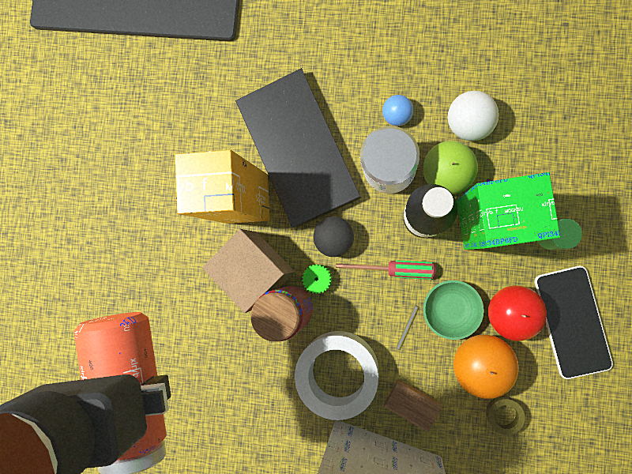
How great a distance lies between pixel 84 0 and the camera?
876mm

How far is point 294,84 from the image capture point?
0.82m

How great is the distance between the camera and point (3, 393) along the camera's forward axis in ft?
2.90

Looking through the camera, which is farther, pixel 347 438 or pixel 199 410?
pixel 199 410

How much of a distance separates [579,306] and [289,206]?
41.9 centimetres

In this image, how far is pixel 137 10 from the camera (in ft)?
2.83

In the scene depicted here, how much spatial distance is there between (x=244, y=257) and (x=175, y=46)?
0.36 meters

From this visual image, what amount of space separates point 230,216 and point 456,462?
461mm

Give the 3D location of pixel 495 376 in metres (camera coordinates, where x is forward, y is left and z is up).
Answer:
(0.719, -0.226, -0.175)

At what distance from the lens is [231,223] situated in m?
0.85

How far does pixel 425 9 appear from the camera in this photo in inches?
32.32

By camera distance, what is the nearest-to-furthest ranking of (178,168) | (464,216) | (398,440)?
(178,168) → (464,216) → (398,440)

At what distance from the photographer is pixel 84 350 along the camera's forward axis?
522 millimetres

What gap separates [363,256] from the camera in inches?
32.32

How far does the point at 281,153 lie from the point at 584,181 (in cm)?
42.1

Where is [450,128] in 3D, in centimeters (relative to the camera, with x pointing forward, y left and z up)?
(78.0, -18.4, 14.8)

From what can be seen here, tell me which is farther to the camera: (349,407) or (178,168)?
(349,407)

